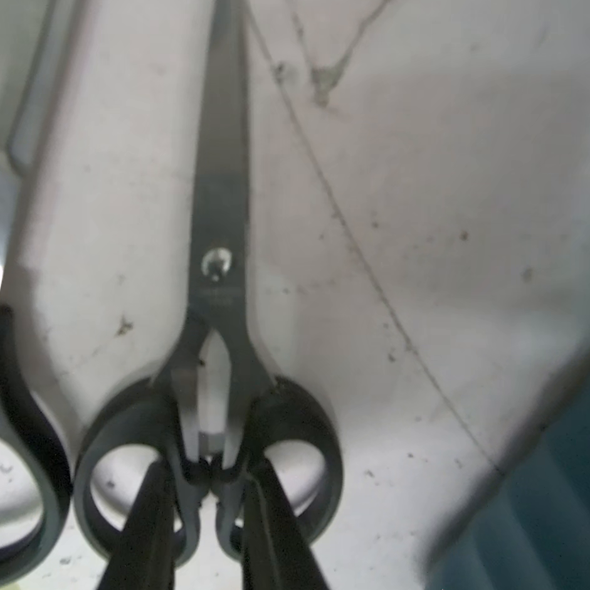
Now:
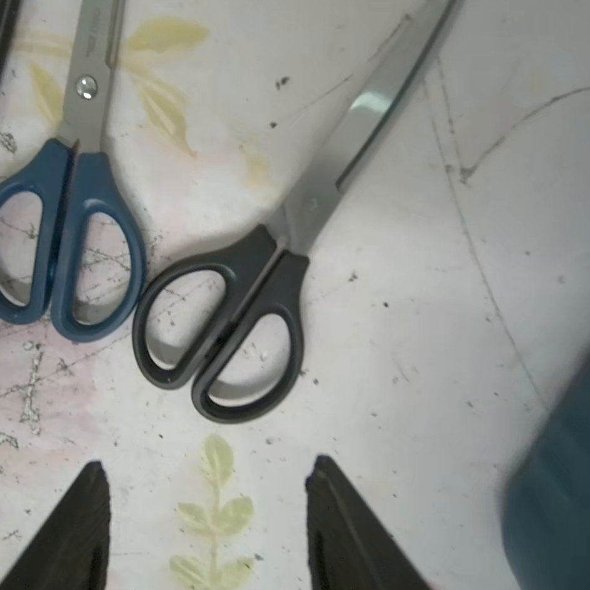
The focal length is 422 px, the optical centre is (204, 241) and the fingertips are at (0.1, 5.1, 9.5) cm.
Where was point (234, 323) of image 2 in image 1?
out of view
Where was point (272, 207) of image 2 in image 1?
out of view
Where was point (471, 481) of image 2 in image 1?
[380, 553]
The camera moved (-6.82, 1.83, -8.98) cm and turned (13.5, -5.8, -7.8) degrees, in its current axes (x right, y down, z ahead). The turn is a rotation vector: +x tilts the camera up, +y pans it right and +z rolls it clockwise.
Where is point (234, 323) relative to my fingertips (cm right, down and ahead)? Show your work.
In image 1: out of view, so can't triangulate
Estimated depth ~ 16.5 cm
Right of the camera ~ 1.2 cm
Down from the camera ~ 3.0 cm
From the fingertips = (right, down, depth) - fingertips = (1.2, 3.0, 16.5) - (0.1, 5.1, 9.5) = (1.1, -2.1, 7.0) cm
Is that point where the fingertips would close? no
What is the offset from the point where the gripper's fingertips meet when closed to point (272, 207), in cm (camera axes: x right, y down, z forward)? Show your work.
In image 1: out of view, so can't triangulate
Estimated depth ~ 16.1 cm
Right of the camera = (x - centre x) * depth / focal length = (272 - 204) * 16.1 / 422 = 2.6 cm
Down from the camera = (y - centre y) * depth / focal length = (207 - 241) * 16.1 / 422 = -1.3 cm
From the fingertips = (right, down, depth) - fingertips = (2.6, -1.3, 16.1) - (0.1, 5.1, 9.5) = (2.5, -6.4, 6.6) cm
Is that point where the fingertips would close? no
